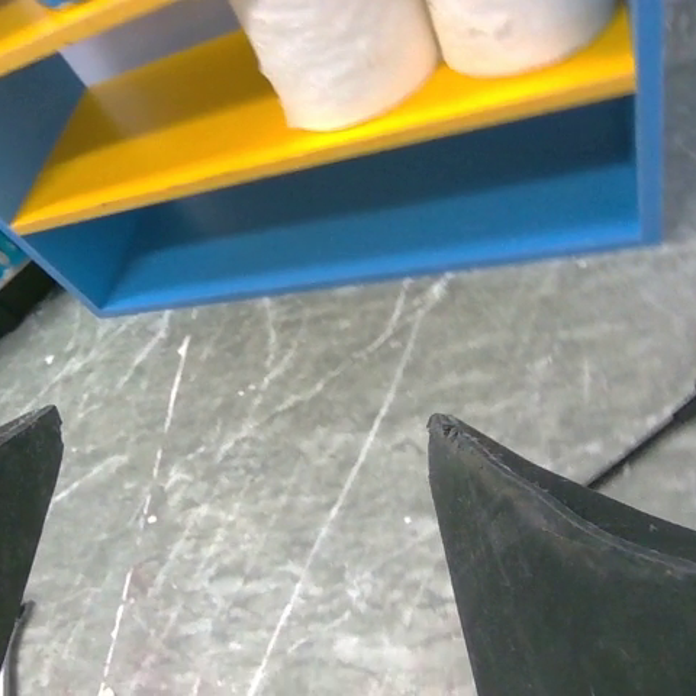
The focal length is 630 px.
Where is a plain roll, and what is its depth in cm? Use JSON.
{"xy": [348, 57], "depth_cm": 37.1}
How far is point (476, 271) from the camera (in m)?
0.480
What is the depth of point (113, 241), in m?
0.680
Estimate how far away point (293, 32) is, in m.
0.362
